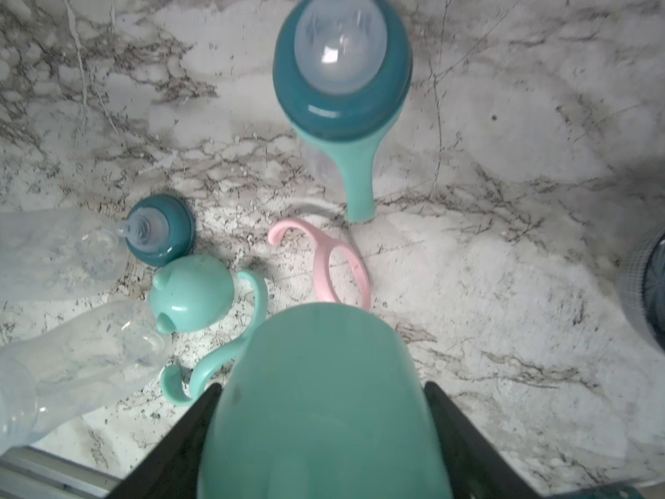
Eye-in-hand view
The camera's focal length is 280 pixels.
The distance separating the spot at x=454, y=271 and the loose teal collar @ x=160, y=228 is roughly 28 cm.
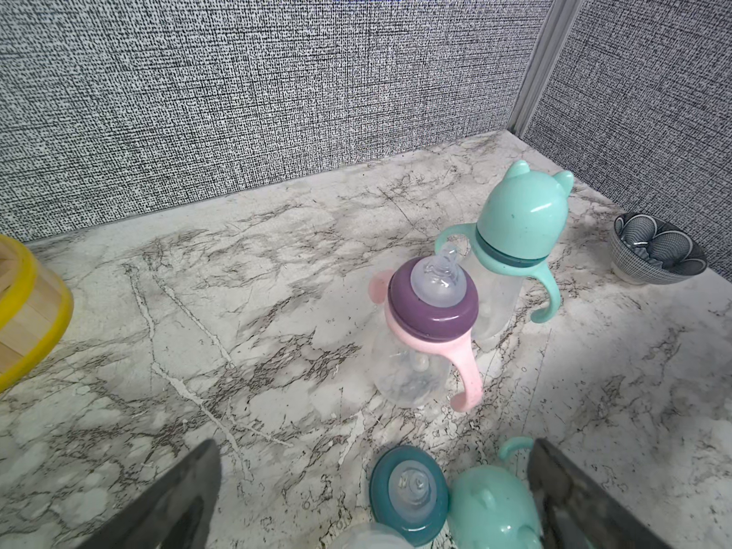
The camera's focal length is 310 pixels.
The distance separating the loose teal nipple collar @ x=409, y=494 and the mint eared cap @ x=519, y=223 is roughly 22 cm.
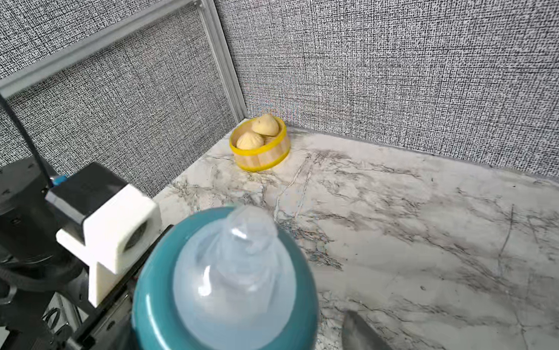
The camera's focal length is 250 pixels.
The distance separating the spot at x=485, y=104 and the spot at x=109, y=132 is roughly 83 cm.
